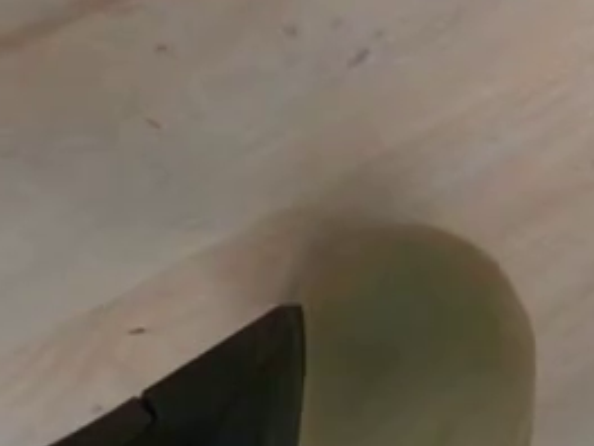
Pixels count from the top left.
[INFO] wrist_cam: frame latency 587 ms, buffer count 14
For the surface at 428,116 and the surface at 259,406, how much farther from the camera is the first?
2.3 inches
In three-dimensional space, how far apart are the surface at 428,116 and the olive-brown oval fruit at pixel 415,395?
2.1 inches
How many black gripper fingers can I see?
There is one black gripper finger in view.
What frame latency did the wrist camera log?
587 ms
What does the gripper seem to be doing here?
Reaching for or handling an object
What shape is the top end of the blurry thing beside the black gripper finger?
Rounded
